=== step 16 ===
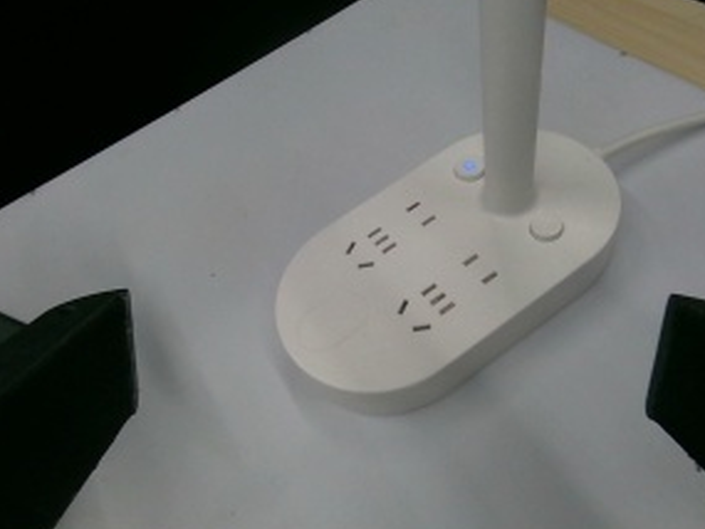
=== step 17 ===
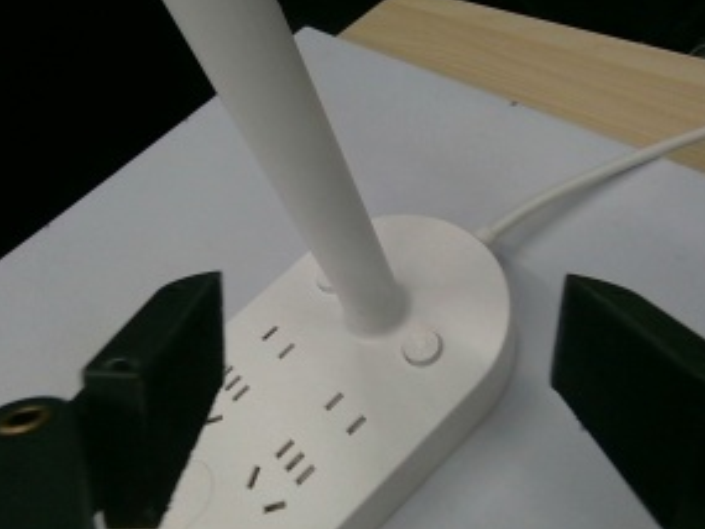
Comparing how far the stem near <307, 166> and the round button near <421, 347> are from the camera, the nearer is the stem.
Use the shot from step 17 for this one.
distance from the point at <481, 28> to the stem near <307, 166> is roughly 32.7 cm
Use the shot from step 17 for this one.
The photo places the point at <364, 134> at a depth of 33.4 cm.
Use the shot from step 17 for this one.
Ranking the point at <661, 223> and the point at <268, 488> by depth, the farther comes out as the point at <661, 223>.
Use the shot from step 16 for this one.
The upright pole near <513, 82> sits 20.0 cm from the camera.
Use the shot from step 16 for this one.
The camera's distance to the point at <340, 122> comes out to 37.4 cm.
